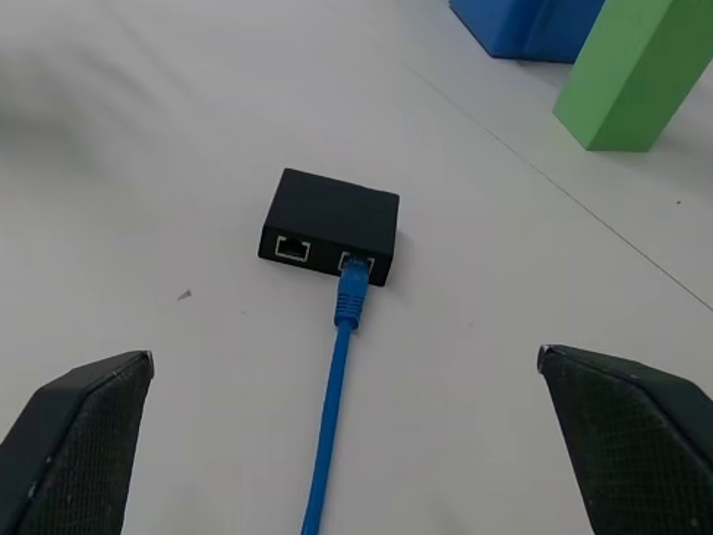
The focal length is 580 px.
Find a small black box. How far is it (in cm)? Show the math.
Position in the image: (321, 220)
Endpoints: (270, 212), (395, 242)
Size in pixels = sqrt((395 - 270)^2 + (242 - 212)^2) = 129 px
True size ≈ 5.4 cm
Depth = focal length * true size / size in pixels = 580 * 5.4 / 129 = 24.3 cm
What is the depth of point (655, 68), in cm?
33.0
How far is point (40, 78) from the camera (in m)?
0.315
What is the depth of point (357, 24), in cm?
44.9
